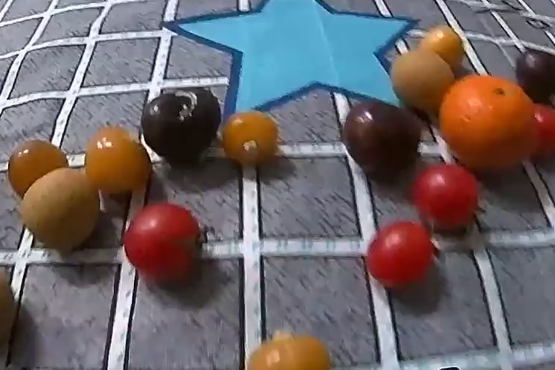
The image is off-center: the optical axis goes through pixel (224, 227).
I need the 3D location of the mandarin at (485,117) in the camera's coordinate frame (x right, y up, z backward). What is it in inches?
(3.5, 1.7, -5.5)

